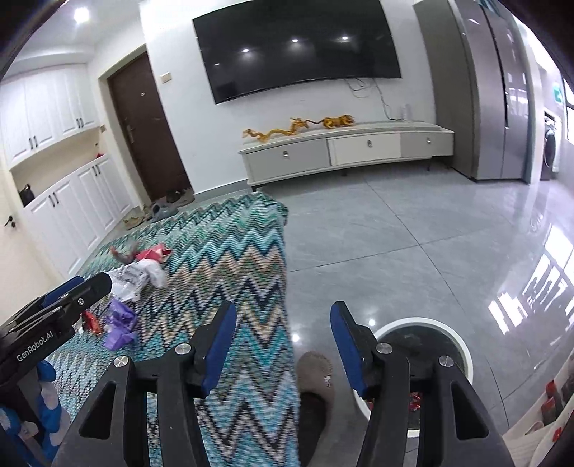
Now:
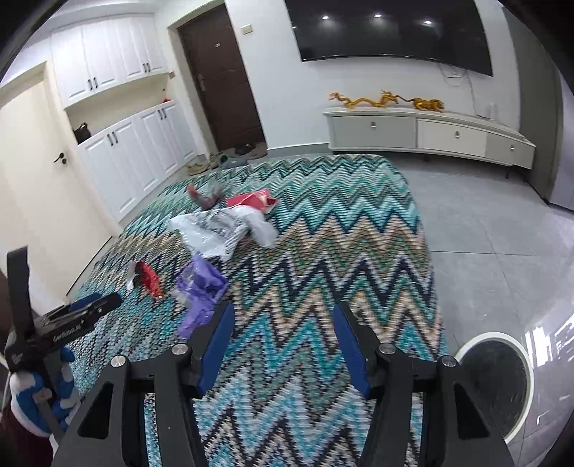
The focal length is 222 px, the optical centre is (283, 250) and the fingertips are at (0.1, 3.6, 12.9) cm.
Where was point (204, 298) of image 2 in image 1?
[121, 327]
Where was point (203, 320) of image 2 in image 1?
[121, 340]
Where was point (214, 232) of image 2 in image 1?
[128, 282]
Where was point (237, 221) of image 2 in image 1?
[140, 272]
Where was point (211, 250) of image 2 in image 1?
[128, 295]
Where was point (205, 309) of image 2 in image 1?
[122, 333]
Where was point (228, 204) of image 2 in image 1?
[138, 259]
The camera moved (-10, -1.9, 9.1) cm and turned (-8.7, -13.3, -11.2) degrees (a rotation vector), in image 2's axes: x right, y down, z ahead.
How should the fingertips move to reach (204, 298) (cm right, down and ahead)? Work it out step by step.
In image 1: (121, 327)
Lens distortion: too large to triangulate
Depth ~ 19.5 cm
Right of the camera ~ -7.4 cm
Down from the camera ~ 4.5 cm
Offset = (right, down, depth) - fingertips = (-7.4, 4.5, 19.5) - (0.1, 3.6, 12.9) = (-7.5, 0.9, 6.6) cm
Between the fingers? no
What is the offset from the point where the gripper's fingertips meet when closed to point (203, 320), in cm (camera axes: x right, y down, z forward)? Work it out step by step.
In image 1: (121, 340)
Lens distortion: too large to triangulate
Depth ~ 17.6 cm
Right of the camera ~ -6.9 cm
Down from the camera ~ 6.1 cm
Offset = (right, down, depth) - fingertips = (-6.9, 6.1, 17.6) - (0.1, 3.6, 12.9) = (-7.0, 2.5, 4.7) cm
Between the fingers? no
